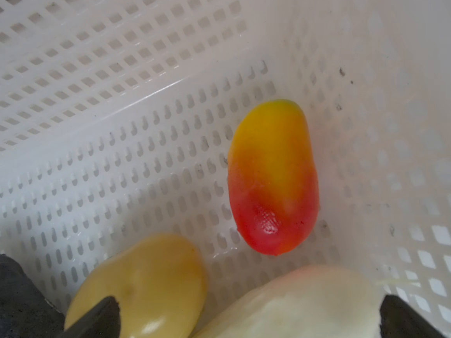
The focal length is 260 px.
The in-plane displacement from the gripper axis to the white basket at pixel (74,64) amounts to 11 centimetres to the left and 7 centimetres up.
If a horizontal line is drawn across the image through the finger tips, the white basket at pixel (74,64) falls above it.
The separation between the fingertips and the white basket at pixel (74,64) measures 16 centimetres.
